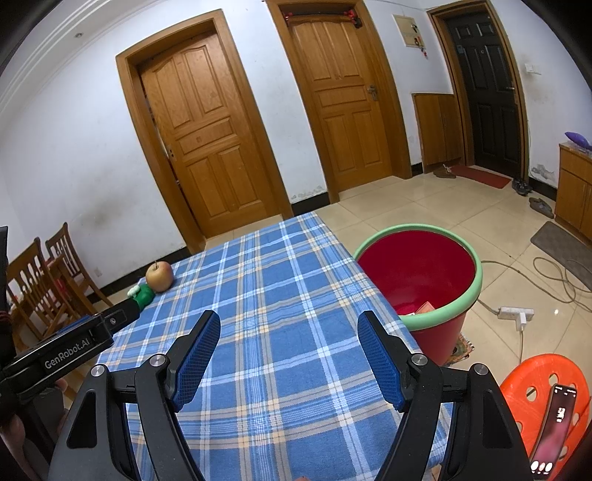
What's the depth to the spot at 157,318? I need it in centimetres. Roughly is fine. I'd estimate 39 cm.
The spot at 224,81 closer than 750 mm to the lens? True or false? False.
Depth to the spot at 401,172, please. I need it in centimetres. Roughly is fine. The depth is 211 cm.
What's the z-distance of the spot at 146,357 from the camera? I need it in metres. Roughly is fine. Depth: 0.30 m.
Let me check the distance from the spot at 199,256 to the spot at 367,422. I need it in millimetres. Straight line: 531 mm.
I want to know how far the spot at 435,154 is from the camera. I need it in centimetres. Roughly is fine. Roughly 199 cm.
